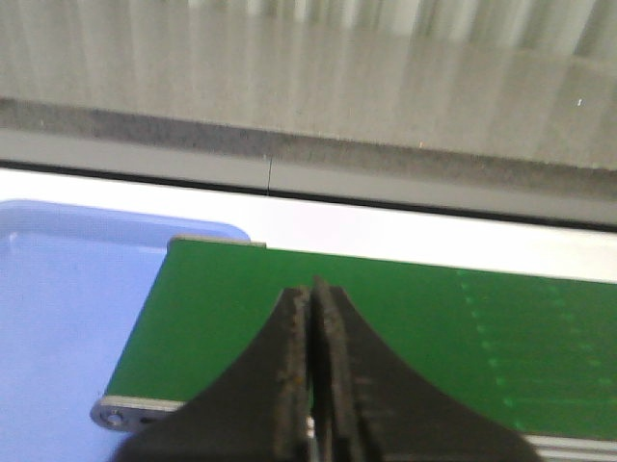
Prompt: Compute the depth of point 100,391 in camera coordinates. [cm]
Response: about 33.5 centimetres

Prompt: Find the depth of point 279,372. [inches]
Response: about 3.1 inches

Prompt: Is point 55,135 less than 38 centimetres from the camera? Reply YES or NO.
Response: NO

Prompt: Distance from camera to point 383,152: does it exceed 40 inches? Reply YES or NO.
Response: NO

